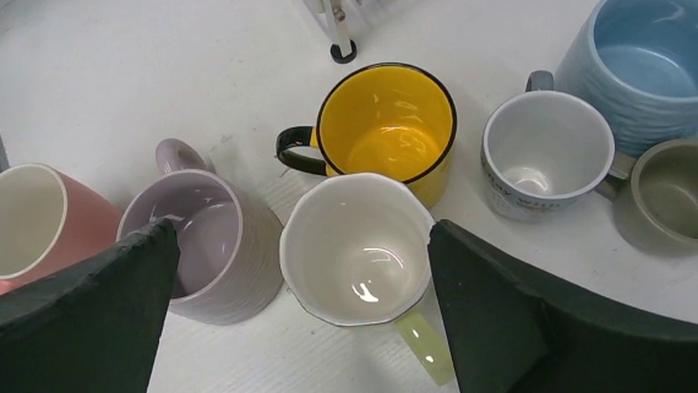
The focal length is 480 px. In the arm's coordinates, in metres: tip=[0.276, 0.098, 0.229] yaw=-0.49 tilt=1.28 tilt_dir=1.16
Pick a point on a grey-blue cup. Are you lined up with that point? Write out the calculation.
Grey-blue cup: pixel (631, 60)
Where the gripper would land if it went straight down: (376, 308)
Offset right in the picture ~ 0.197 m
Offset up in the picture ~ 0.170 m
Picture right, in the arm's axes = (cos(yaw), sin(yaw)) = (cos(-0.49), sin(-0.49)) = (0.882, -0.471)
Picture up, in the arm's axes = (-sin(yaw), cos(yaw)) = (0.471, 0.882)
Move = offset right * picture right + offset up * picture up = 0.197 * (0.882, -0.471) + 0.170 * (0.471, 0.882) = (0.254, 0.057) m
Target = tip + move = (0.276, 0.098) + (0.254, 0.057) = (0.530, 0.155) m
Length of the move = sqrt(0.254**2 + 0.057**2) = 0.260 m
Lined up (within 0.02 m)? 0.260 >= 0.02, so no
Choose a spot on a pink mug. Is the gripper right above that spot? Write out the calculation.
Pink mug: pixel (34, 222)
Where the gripper would land if it went straight down: (376, 308)
Offset right in the picture ~ -0.256 m
Offset up in the picture ~ 0.064 m
Picture right, in the arm's axes = (cos(yaw), sin(yaw)) = (cos(-0.49), sin(-0.49)) = (0.882, -0.471)
Picture up, in the arm's axes = (-sin(yaw), cos(yaw)) = (0.471, 0.882)
Move = offset right * picture right + offset up * picture up = -0.256 * (0.882, -0.471) + 0.064 * (0.471, 0.882) = (-0.196, 0.177) m
Target = tip + move = (0.276, 0.098) + (-0.196, 0.177) = (0.080, 0.275) m
Length of the move = sqrt((-0.196)**2 + 0.177**2) = 0.264 m
Lined up (within 0.02 m)? 0.264 >= 0.02, so no
